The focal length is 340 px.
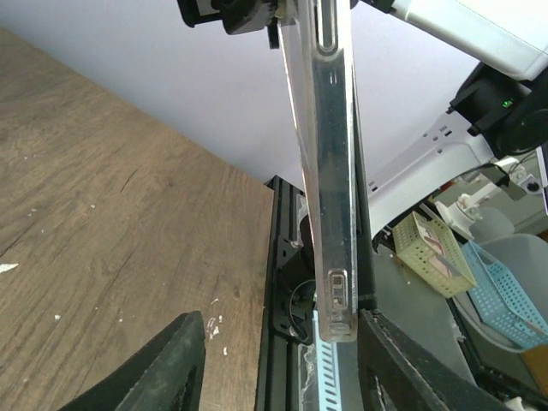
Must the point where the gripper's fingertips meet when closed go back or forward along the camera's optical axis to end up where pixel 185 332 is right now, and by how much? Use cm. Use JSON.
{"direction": "back", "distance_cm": 1.8}

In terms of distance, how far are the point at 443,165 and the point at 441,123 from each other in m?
0.055

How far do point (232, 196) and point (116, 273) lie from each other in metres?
0.283

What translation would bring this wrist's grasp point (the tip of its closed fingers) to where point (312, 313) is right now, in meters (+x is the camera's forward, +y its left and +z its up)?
(0.422, -0.053, -0.128)

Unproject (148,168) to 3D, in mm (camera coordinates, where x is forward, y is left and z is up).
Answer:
(544, 210, 65)

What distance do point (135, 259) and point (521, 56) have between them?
0.462 meters

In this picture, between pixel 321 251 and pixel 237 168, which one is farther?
pixel 237 168

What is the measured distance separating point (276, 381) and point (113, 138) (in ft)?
1.453

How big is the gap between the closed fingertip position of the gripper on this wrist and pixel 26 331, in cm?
30.9

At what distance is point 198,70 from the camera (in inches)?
25.81

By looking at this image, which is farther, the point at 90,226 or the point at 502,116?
the point at 90,226

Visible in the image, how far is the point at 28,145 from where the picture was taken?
0.434 m

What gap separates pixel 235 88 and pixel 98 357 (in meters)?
0.532

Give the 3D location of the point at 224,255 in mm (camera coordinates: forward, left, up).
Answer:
(511, 80, -72)

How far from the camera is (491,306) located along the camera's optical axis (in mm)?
916

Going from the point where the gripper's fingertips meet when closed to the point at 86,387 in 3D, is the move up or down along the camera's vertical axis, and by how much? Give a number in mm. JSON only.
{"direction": "down", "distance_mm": 123}

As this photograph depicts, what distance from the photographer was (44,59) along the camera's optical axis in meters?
0.578

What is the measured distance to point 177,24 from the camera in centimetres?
61.1

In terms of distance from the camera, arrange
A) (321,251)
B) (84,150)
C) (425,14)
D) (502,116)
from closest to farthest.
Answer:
(321,251)
(425,14)
(502,116)
(84,150)

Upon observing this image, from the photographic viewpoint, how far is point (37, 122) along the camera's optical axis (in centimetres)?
47.1

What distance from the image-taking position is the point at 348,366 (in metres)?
0.498

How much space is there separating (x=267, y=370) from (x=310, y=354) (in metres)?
0.079

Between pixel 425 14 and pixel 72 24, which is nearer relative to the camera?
pixel 425 14

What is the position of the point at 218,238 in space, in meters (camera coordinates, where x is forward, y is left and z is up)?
(0.529, 0.092, -0.047)

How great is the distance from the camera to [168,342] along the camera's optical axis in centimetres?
7.2

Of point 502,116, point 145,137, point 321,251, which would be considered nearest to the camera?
point 321,251

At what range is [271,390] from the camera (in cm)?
39.6
